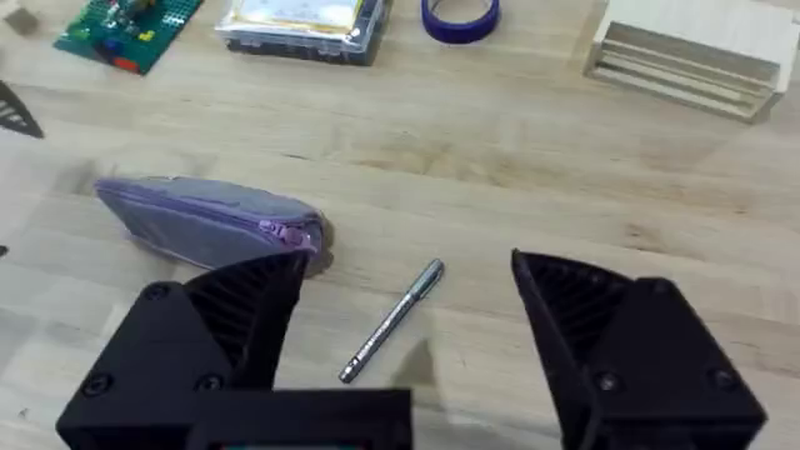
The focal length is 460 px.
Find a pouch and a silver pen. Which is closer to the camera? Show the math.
Pouch: at (213, 223), depth ≈ 39.0 cm
Silver pen: at (429, 276), depth ≈ 43.5 cm
Compare the depths: 39.0 < 43.5
Closer to the camera: pouch
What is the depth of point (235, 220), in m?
0.39
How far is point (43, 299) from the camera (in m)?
0.48
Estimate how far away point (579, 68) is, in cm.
52.9
